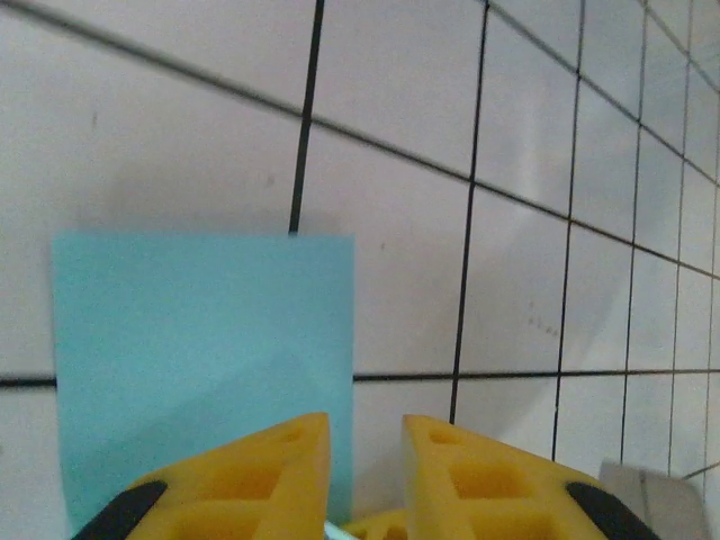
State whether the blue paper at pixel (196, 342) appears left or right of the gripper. Looks like left.
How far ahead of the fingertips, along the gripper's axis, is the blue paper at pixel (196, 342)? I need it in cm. About 5.2 cm along the axis.
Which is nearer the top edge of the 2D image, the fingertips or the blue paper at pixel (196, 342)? The blue paper at pixel (196, 342) is closer to the top edge than the fingertips.
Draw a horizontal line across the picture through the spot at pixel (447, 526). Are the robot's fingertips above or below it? The robot's fingertips appear above the spot at pixel (447, 526) in the picture.
